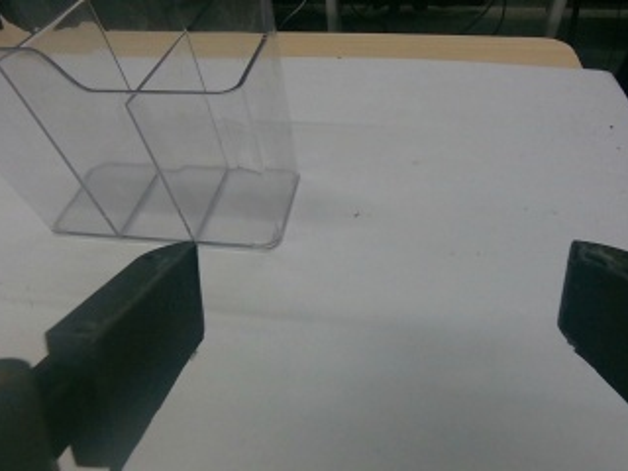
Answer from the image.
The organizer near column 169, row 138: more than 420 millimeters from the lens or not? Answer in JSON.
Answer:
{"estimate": false}
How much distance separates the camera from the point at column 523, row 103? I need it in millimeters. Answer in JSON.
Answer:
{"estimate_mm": 275}
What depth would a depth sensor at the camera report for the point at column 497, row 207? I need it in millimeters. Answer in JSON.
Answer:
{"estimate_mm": 217}
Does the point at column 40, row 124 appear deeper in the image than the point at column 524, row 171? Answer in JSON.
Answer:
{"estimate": false}
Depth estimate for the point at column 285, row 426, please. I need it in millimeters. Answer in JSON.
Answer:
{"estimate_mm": 157}
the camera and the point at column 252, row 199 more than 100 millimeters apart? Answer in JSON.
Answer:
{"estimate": true}
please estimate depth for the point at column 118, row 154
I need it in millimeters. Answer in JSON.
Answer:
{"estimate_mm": 181}
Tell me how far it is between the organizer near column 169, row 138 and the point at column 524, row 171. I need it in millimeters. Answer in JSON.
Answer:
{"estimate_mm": 186}
